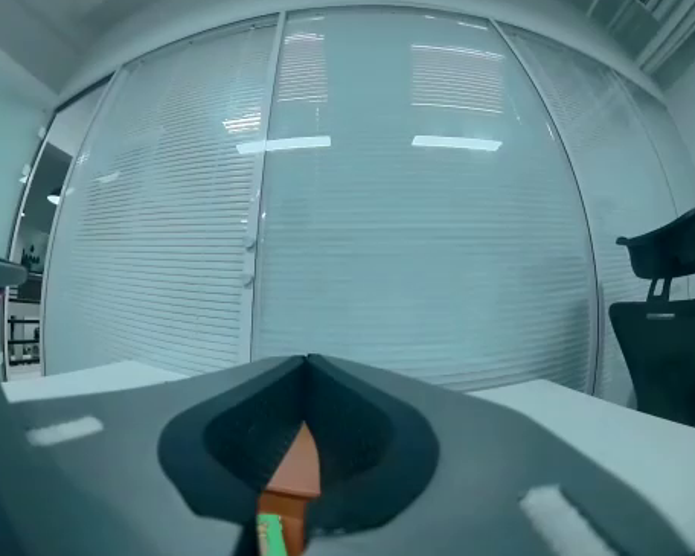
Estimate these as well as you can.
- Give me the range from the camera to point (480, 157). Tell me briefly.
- The camera is 598 millimetres from point (480, 157).
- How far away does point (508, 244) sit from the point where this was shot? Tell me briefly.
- It's roughly 582 millimetres from the lens.
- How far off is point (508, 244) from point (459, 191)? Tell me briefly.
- 197 millimetres or so.
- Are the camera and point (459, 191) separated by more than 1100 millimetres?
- no
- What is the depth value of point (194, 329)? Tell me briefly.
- About 539 millimetres.
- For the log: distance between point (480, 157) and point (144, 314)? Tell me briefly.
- Straight line: 1120 millimetres.
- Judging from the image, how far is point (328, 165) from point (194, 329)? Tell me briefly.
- Best guess: 589 millimetres.
